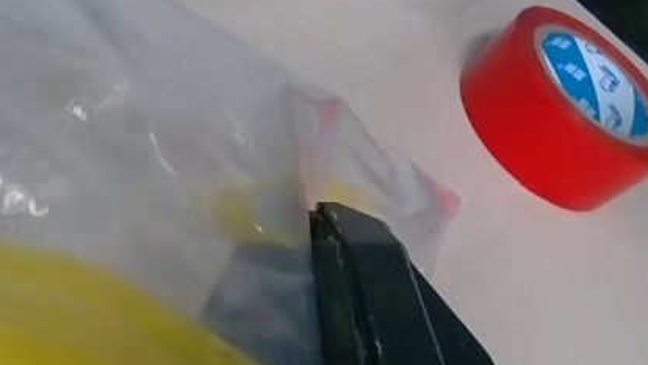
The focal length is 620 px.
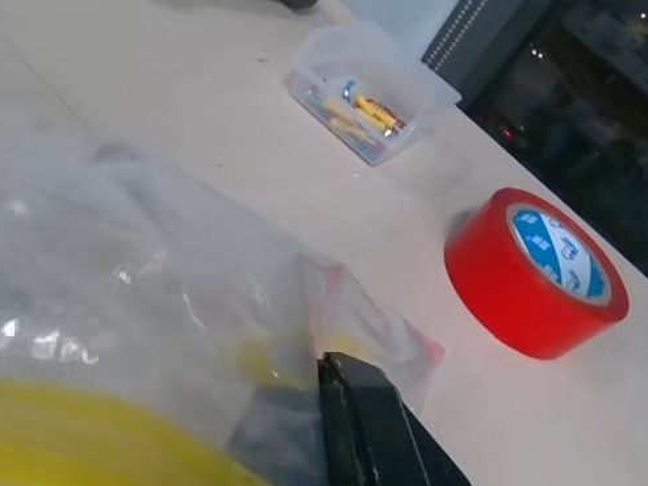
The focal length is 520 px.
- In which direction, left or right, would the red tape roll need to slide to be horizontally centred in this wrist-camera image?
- left
